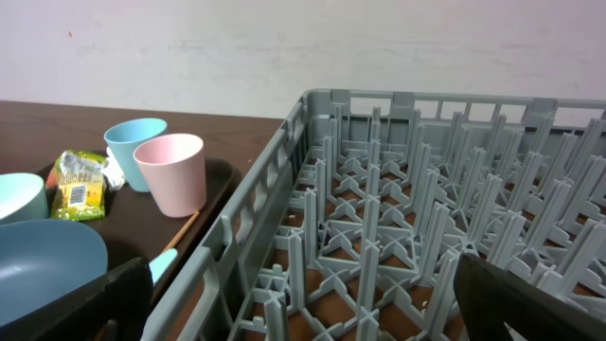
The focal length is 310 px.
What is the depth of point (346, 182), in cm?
40.2
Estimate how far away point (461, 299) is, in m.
0.087
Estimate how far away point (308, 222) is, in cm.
27.6
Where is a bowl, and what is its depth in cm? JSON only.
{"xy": [53, 251], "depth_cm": 29.9}
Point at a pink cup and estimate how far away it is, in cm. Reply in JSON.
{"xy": [167, 176], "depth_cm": 33.2}
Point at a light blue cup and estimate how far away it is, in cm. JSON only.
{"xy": [133, 132], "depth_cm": 42.0}
